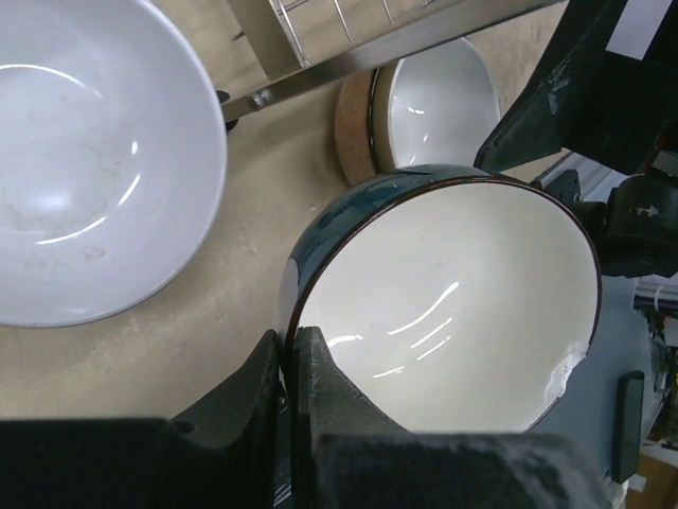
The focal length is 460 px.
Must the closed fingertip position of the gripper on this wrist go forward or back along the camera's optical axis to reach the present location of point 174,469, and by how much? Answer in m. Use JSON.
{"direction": "back", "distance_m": 0.110}

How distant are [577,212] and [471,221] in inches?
14.53

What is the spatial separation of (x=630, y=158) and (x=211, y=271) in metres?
0.233

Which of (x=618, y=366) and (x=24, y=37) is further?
(x=618, y=366)

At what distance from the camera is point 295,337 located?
129 mm

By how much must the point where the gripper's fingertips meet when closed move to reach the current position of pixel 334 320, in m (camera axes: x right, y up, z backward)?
(0.012, 0.003, -0.011)

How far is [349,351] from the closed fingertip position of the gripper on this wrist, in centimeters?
2.6

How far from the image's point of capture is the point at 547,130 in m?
0.229

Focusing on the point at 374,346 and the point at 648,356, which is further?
the point at 648,356

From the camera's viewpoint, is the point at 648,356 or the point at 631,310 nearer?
the point at 631,310

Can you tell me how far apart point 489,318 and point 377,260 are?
0.053 meters

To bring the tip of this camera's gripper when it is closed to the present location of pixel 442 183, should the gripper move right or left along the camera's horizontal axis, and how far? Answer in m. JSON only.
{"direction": "right", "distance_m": 0.044}

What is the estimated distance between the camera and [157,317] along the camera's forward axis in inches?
9.97

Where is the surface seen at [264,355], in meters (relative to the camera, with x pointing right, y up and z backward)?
(-0.019, -0.026, -0.115)

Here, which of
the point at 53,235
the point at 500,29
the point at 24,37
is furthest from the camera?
the point at 500,29

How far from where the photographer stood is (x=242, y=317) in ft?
0.953

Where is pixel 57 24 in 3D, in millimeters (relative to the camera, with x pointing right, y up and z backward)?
(-96, 79, -151)

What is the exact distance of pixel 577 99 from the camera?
23.1 centimetres

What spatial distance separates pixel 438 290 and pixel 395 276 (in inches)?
0.76

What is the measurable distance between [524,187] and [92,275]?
157 millimetres

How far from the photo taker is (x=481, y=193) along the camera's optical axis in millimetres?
146

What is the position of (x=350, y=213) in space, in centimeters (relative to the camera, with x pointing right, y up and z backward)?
(0.3, 1.2, -13.8)

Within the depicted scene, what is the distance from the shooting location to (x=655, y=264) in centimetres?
40.6

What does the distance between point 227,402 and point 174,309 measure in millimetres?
189

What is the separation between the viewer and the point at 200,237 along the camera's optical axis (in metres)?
0.173

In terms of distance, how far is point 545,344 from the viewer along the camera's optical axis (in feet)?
0.564

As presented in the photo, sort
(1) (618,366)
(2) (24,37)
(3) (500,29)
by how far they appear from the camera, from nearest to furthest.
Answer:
(2) (24,37) → (3) (500,29) → (1) (618,366)
